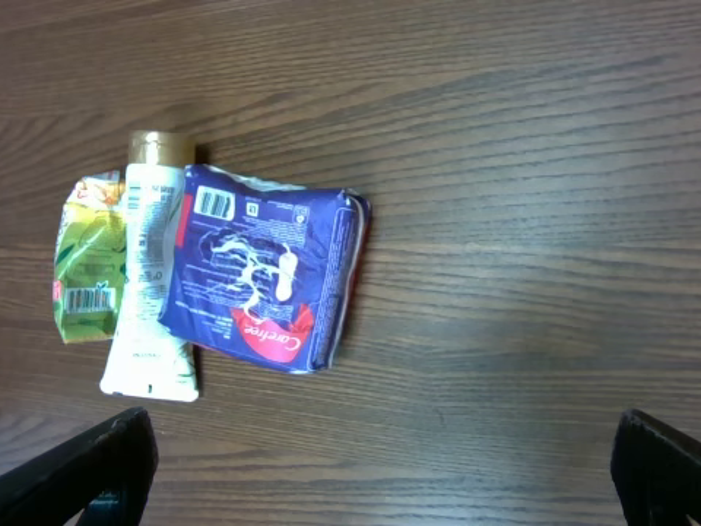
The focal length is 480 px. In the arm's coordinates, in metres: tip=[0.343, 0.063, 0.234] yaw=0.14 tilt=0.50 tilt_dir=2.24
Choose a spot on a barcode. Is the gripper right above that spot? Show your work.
Barcode: pixel (215, 203)
Where the gripper would land: (476, 312)
Offset right in the picture ~ -0.173 m
Offset up in the picture ~ 0.074 m
Picture right, in the arm's axes = (cos(yaw), sin(yaw)) = (cos(0.14), sin(0.14)) = (0.990, 0.140)
Picture up, in the arm's axes = (-sin(yaw), cos(yaw)) = (-0.140, 0.990)
Move = offset right * picture right + offset up * picture up = -0.173 * (0.990, 0.140) + 0.074 * (-0.140, 0.990) = (-0.182, 0.049) m
Goal = tip + move = (0.343, 0.063) + (-0.182, 0.049) = (0.161, 0.112) m
Length of the move = sqrt((-0.182)**2 + 0.049**2) = 0.188 m
Lined up (within 0.02 m)? 0.188 >= 0.02, so no
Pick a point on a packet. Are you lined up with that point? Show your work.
Packet: pixel (91, 233)
Where the gripper would land: (476, 312)
Offset right in the picture ~ -0.288 m
Offset up in the picture ~ 0.056 m
Picture right, in the arm's axes = (cos(yaw), sin(yaw)) = (cos(0.14), sin(0.14)) = (0.990, 0.140)
Picture up, in the arm's axes = (-sin(yaw), cos(yaw)) = (-0.140, 0.990)
Move = offset right * picture right + offset up * picture up = -0.288 * (0.990, 0.140) + 0.056 * (-0.140, 0.990) = (-0.293, 0.015) m
Goal = tip + move = (0.343, 0.063) + (-0.293, 0.015) = (0.050, 0.078) m
Length of the move = sqrt((-0.293)**2 + 0.015**2) = 0.293 m
Lined up (within 0.02 m)? 0.293 >= 0.02, so no
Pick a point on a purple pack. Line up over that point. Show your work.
Purple pack: pixel (270, 234)
Where the gripper would land: (476, 312)
Offset right in the picture ~ -0.130 m
Offset up in the picture ~ 0.053 m
Picture right, in the arm's axes = (cos(yaw), sin(yaw)) = (cos(0.14), sin(0.14)) = (0.990, 0.140)
Picture up, in the arm's axes = (-sin(yaw), cos(yaw)) = (-0.140, 0.990)
Move = offset right * picture right + offset up * picture up = -0.130 * (0.990, 0.140) + 0.053 * (-0.140, 0.990) = (-0.136, 0.034) m
Goal = tip + move = (0.343, 0.063) + (-0.136, 0.034) = (0.207, 0.097) m
Length of the move = sqrt((-0.136)**2 + 0.034**2) = 0.140 m
Lined up before the move (within 0.02 m)? 0.140 >= 0.02, so no
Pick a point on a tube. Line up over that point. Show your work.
Tube: pixel (149, 364)
Where the gripper would land: (476, 312)
Offset right in the picture ~ -0.252 m
Offset up in the picture ~ -0.047 m
Picture right, in the arm's axes = (cos(yaw), sin(yaw)) = (cos(0.14), sin(0.14)) = (0.990, 0.140)
Picture up, in the arm's axes = (-sin(yaw), cos(yaw)) = (-0.140, 0.990)
Move = offset right * picture right + offset up * picture up = -0.252 * (0.990, 0.140) + (-0.047) * (-0.140, 0.990) = (-0.243, -0.082) m
Goal = tip + move = (0.343, 0.063) + (-0.243, -0.082) = (0.100, -0.019) m
Length of the move = sqrt((-0.243)**2 + (-0.082)**2) = 0.256 m
Lined up before the move (within 0.02 m)? 0.256 >= 0.02, so no
